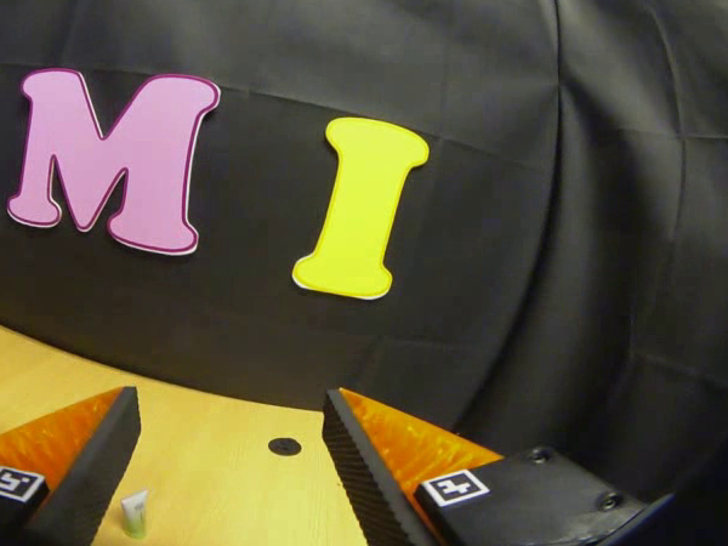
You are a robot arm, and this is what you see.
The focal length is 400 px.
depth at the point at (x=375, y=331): 65cm.
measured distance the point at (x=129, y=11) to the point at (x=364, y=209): 54cm.
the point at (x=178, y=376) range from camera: 65cm.
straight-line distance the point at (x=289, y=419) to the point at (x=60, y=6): 97cm.
